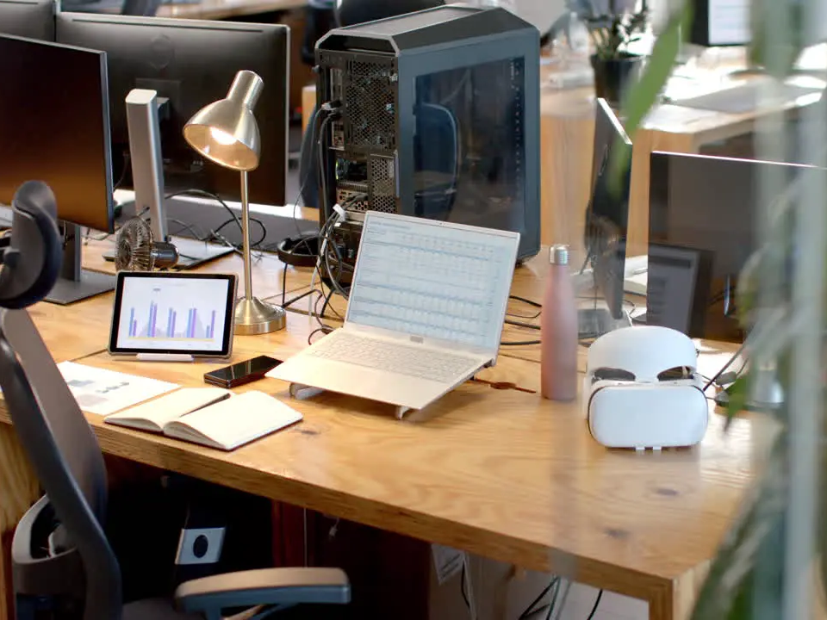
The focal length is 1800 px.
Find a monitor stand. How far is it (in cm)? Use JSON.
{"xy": [154, 176], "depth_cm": 358.5}
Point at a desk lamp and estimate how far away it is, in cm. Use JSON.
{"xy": [239, 155], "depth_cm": 332.2}
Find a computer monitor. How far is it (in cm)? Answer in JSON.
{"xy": [710, 230], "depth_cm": 302.6}
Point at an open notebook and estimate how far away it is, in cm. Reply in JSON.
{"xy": [210, 416], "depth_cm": 297.0}
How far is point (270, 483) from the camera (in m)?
2.804
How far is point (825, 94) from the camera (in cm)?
175.9
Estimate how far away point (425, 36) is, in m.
3.484
